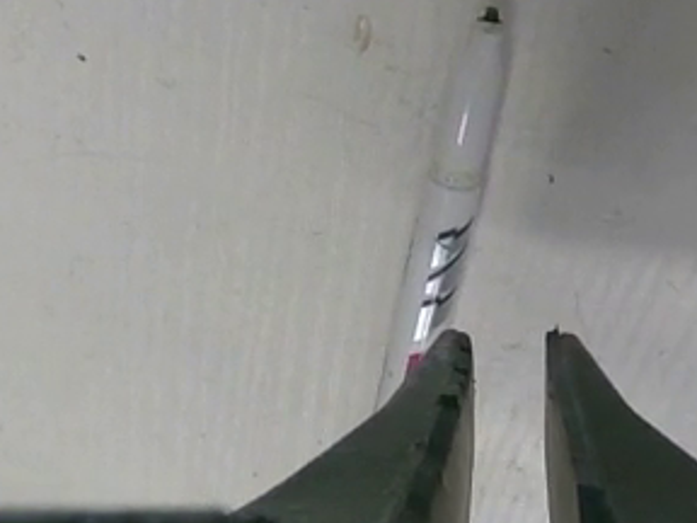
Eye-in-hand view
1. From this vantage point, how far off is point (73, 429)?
9.5 in.
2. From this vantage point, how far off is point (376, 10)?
6.4 in.
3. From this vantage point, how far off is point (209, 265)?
8.0 in.
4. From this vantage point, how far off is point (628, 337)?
6.8 in.
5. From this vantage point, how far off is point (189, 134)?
7.4 in.
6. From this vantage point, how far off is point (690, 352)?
6.7 in.
